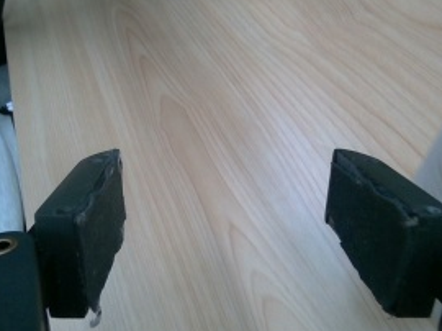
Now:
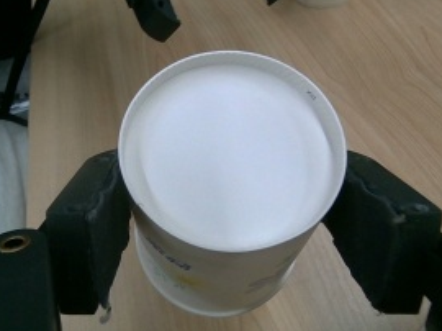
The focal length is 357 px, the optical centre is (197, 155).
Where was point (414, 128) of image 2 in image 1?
[367, 59]
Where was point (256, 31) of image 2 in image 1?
out of view
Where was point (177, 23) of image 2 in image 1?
moved
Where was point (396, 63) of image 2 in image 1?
[347, 7]
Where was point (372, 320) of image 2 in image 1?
hidden
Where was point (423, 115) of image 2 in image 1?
[373, 47]
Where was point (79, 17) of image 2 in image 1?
[49, 5]
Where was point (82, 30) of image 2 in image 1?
[53, 16]
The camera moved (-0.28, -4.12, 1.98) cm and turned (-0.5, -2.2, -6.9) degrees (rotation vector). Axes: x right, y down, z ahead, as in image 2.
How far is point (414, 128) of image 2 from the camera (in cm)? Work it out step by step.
Same point in image 1: (367, 59)
Lens distortion: small
Without the rotation = (367, 59) rotated by (0.5, 2.2, 6.9) degrees = (395, 76)
Parallax in y = 76 - 128 = -52 px
Pixels from centre = 76 - 155 = -79 px
Depth = (focal length * move down - pixels from centre * move ahead) / parallax = (357 * (-4.12) - (-79) * 1.98) / (-52) = (-1470.84 - (-156.42)) / (-52) = -1314.42 / (-52) = 25.3 cm
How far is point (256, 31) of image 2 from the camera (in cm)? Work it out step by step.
Same point in image 1: out of view, so can't triangulate
Depth ~ 33.6 cm
